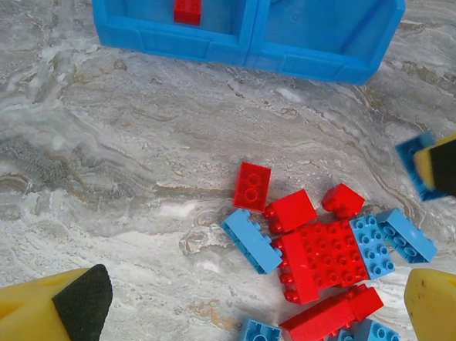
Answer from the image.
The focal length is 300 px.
With the gripper held still, toward which side of the image should the square red plastic brick at 187,10 be moved to come in line with it?
Right.
compared to the blue brick at 244,232, is the blue bin at 322,33 closer to or farther from the camera?
Farther.
To reach the red lego at 252,182, does the blue bin at 322,33 need to go left or right, judging by the image?
Left.
To reach the blue bin at 322,33 in this image, which way should the blue brick at 244,232 go vertically?
Up.
In terms of the image's left and right, which way does the blue bin at 322,33 go to reach the blue brick at 244,232?
Left.
